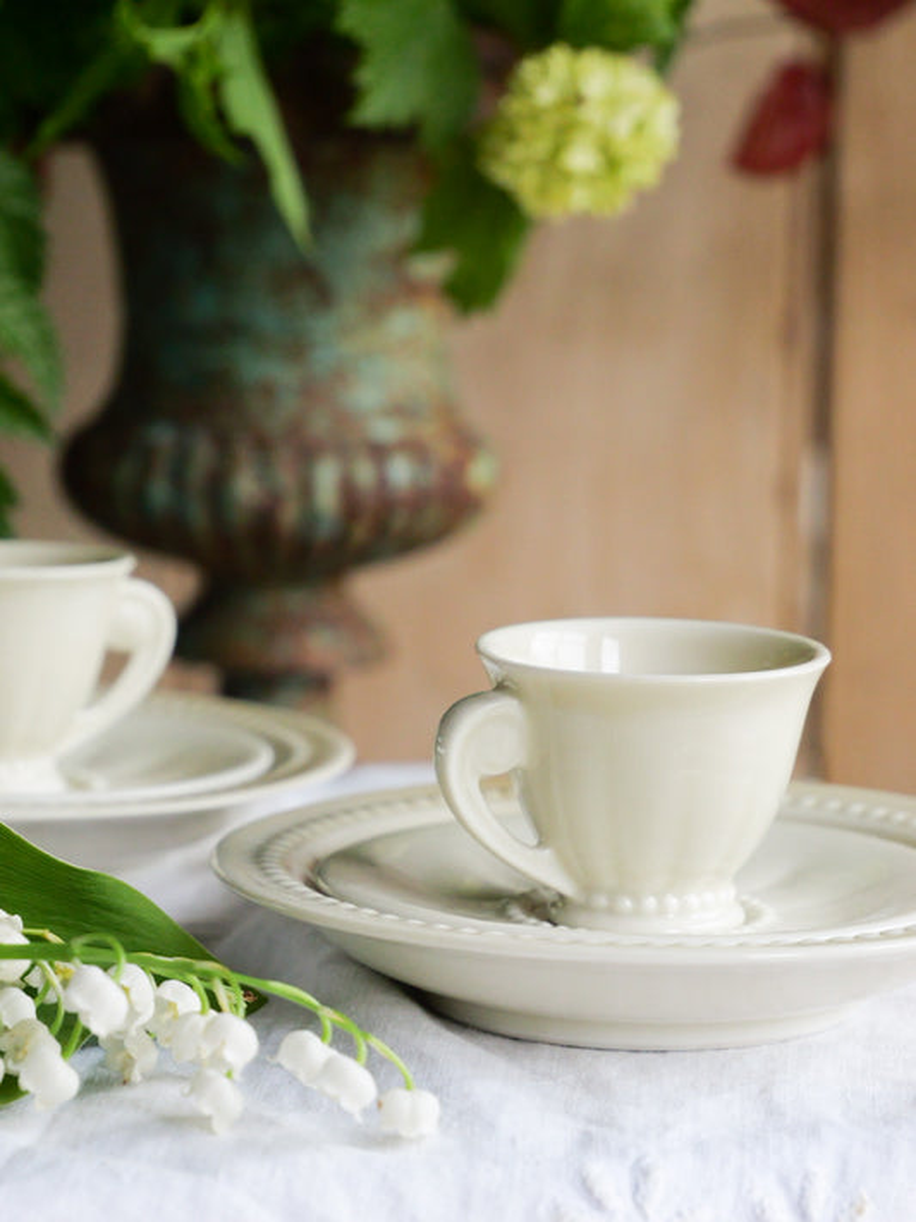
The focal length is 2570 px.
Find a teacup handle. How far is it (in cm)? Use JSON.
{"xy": [480, 758], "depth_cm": 67.6}
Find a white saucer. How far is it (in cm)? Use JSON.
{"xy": [155, 763], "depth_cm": 88.3}
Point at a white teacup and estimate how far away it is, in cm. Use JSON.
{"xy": [633, 760], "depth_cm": 65.6}
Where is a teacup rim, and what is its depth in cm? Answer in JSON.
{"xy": [659, 678], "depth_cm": 64.3}
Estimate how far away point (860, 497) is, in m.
1.488
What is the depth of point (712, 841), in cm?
66.9
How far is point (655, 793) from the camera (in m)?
0.660
